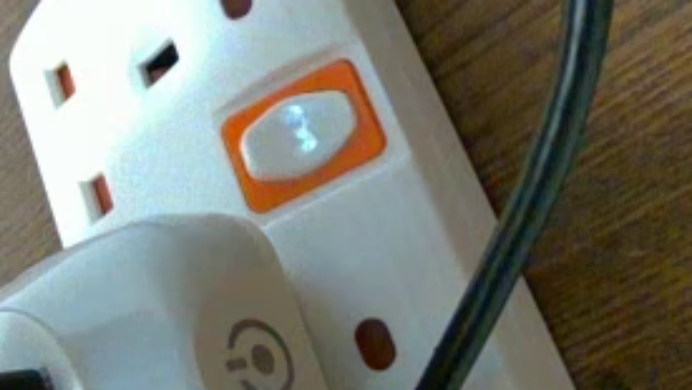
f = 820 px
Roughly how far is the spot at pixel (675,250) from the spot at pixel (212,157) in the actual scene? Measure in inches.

2.7 in

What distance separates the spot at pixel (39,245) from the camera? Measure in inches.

7.6 in

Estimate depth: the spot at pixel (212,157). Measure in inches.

4.8 in

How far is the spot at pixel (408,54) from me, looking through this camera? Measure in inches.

5.0 in

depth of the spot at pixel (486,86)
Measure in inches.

5.0 in

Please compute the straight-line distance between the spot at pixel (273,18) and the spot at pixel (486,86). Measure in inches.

1.4 in

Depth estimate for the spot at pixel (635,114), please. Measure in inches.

4.4 in

